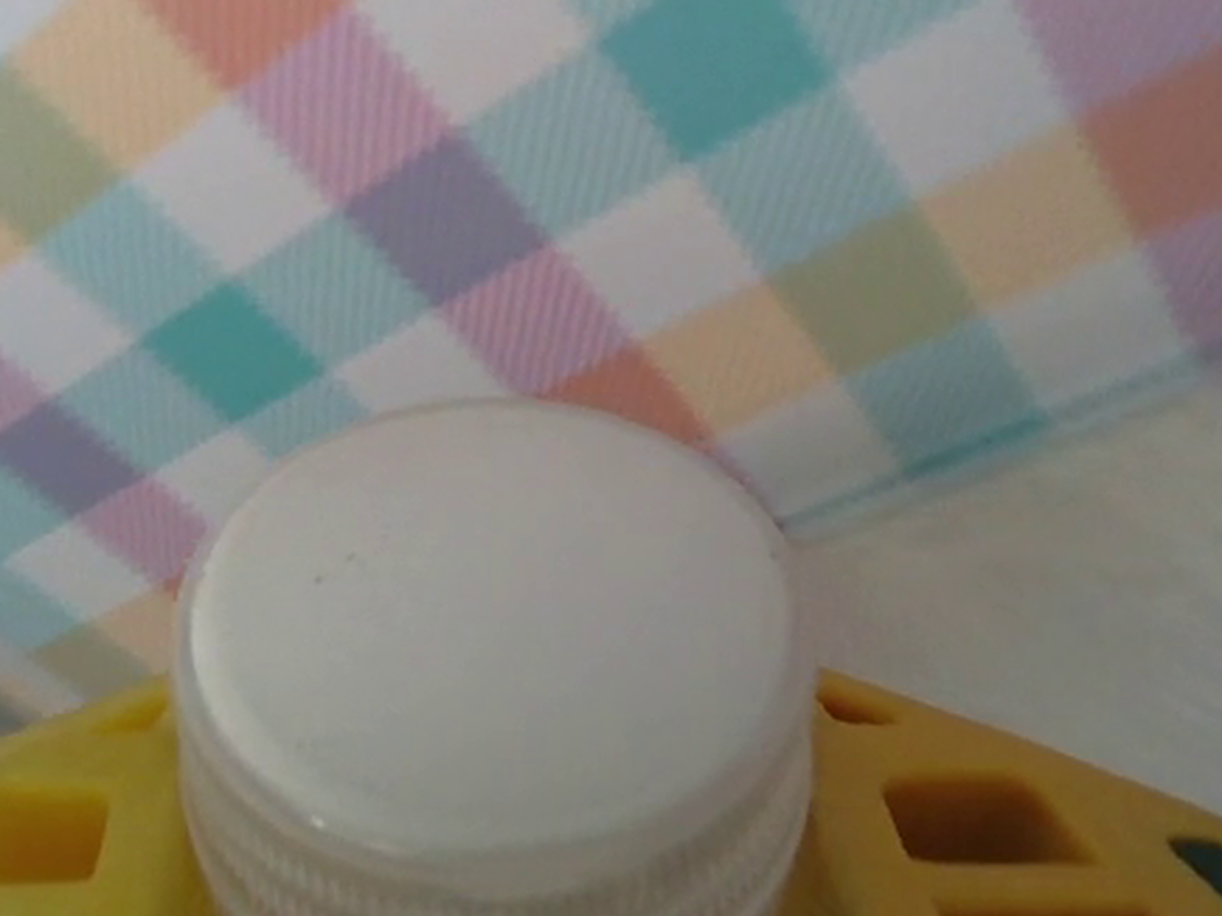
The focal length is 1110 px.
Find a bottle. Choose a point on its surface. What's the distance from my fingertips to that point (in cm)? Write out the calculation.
Where the fingertips would meet: pixel (496, 729), depth ≈ 9.3 cm
Bottle: pixel (495, 672), depth ≈ 6.1 cm
Forward = object depth - fingertip depth = 6.1 - 9.3 = -3.2 cm
Right of the fingertips ≈ -0.1 cm
Down from the fingertips ≈ -1.5 cm
Total distance = √(forward² + right² + down²) = √((-3.2)² + (-0.1)² + (-1.5)²) = 3.5 cm
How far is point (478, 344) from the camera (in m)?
0.68
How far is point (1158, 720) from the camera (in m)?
0.50
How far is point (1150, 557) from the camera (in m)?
0.55
